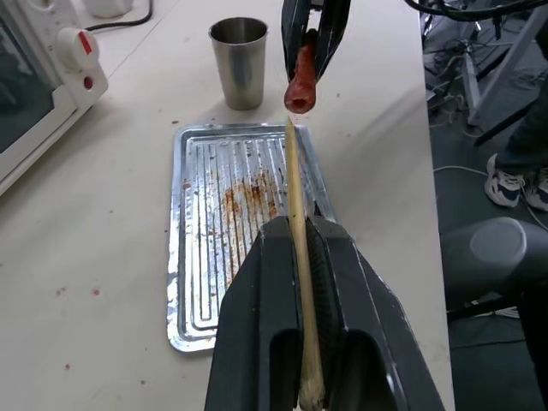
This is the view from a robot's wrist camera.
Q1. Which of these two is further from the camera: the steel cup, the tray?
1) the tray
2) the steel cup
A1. 2

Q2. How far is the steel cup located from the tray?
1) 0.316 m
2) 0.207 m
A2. 2

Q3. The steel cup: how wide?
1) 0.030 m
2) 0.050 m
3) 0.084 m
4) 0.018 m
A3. 2

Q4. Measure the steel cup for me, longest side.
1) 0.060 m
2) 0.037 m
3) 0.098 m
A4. 3

